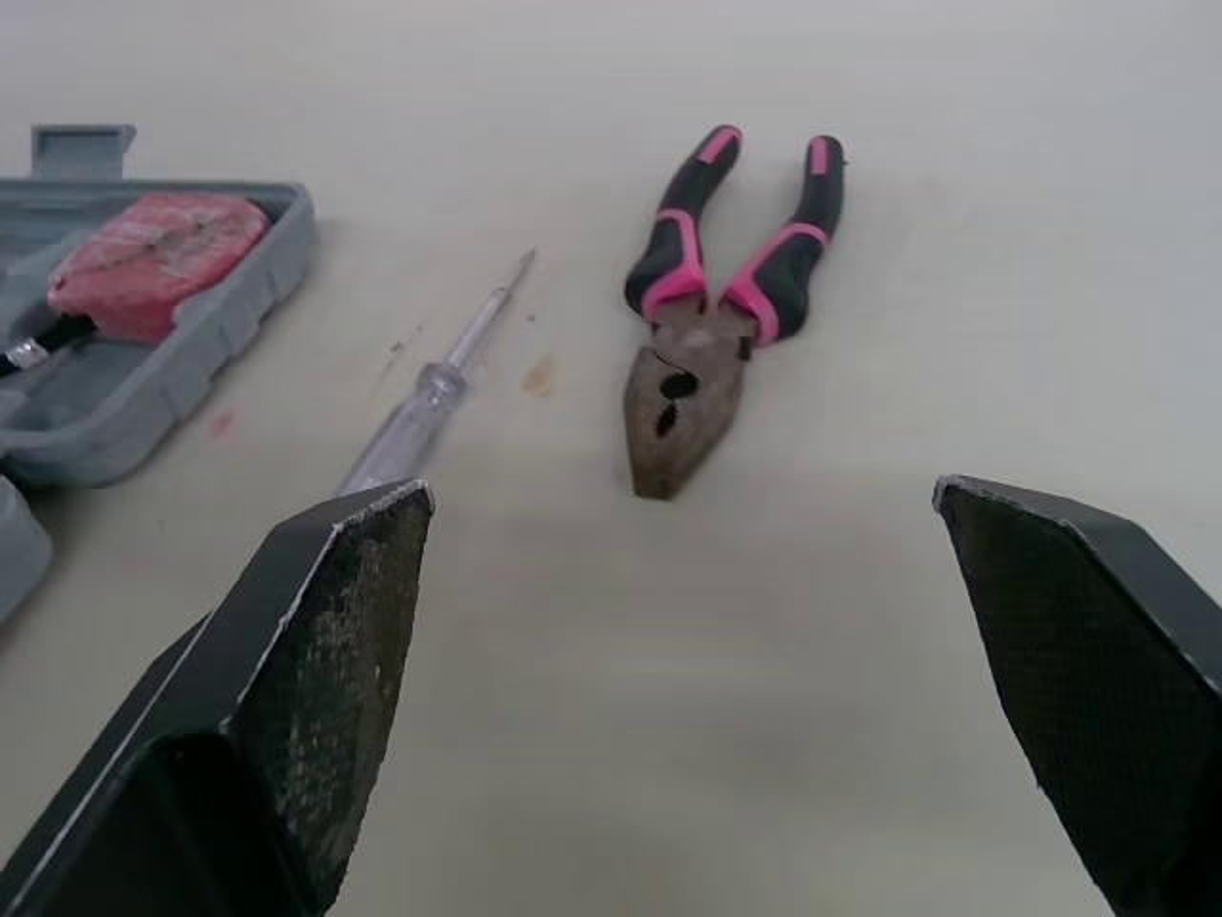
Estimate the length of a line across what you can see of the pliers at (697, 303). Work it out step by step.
Real span ≈ 4.6 cm
Opposite edges: (627, 280), (791, 335)
Apparent span = √((791 − 627)² + (335 − 280)²) = 173 px
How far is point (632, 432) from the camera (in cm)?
16.4
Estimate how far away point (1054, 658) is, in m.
0.075
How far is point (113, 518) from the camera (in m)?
0.169
